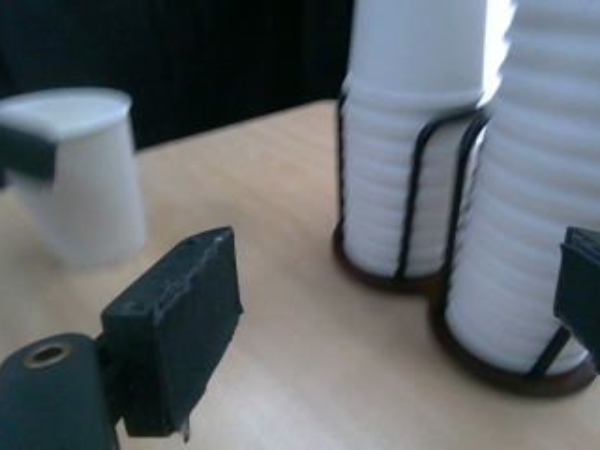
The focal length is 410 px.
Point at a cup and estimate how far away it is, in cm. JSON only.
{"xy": [85, 209], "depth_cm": 26.8}
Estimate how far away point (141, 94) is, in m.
1.098
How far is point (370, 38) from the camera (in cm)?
21.7
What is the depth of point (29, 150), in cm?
17.7
